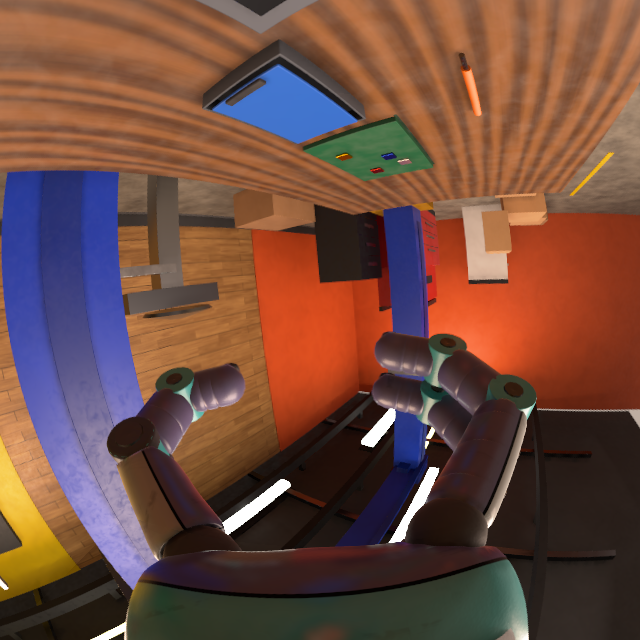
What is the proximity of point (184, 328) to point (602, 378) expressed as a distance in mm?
8313

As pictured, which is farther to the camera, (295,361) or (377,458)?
(295,361)

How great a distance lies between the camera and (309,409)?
6061 millimetres

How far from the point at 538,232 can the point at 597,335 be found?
8.643ft

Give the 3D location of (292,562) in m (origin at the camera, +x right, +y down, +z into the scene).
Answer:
(-0.004, 0.037, 0.033)

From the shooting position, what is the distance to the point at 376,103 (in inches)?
14.09

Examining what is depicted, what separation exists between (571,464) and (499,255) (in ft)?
13.369

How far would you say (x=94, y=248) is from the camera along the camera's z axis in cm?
61.3

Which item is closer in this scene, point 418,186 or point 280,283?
point 418,186

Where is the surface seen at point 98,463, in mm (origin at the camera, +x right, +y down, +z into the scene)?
(-634, 411, 584)

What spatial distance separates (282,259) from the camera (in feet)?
17.478

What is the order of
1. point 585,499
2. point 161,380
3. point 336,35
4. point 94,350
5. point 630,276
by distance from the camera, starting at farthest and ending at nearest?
point 630,276 > point 585,499 > point 94,350 > point 336,35 > point 161,380

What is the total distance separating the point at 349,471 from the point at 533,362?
4.626 m

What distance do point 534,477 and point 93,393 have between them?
5.610 m

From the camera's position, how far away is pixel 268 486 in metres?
4.067

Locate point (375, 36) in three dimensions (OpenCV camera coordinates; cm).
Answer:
(6.1, -31.3, 20.5)

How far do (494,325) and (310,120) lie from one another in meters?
6.577

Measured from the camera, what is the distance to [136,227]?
3036mm

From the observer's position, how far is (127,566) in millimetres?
574

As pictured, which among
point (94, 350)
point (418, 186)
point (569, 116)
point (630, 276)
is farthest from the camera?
point (630, 276)

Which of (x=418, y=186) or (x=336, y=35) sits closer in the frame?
(x=336, y=35)

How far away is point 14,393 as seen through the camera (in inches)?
69.18

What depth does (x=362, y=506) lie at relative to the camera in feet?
12.341
